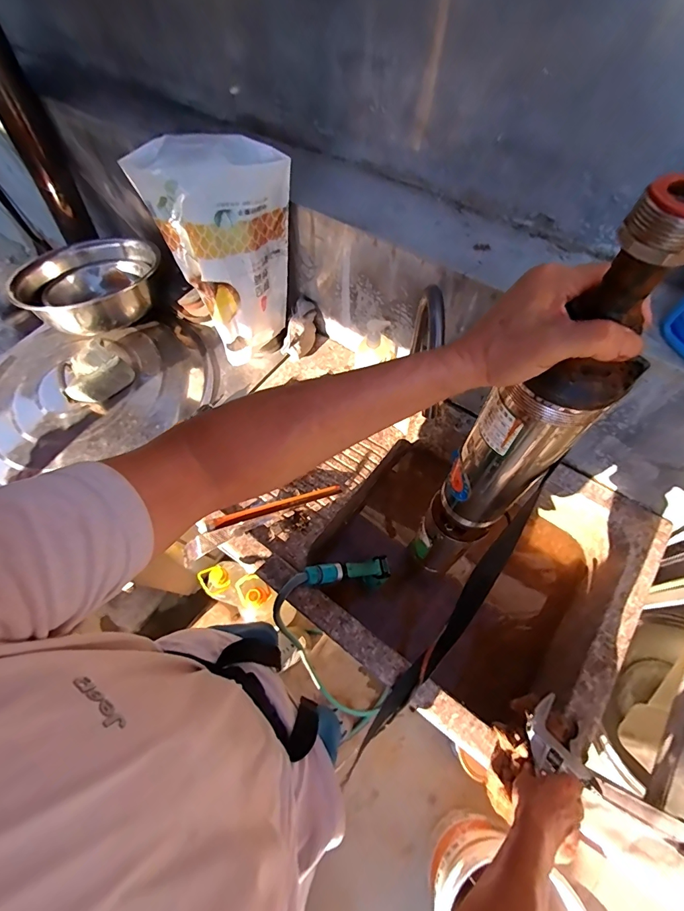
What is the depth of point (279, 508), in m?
0.761
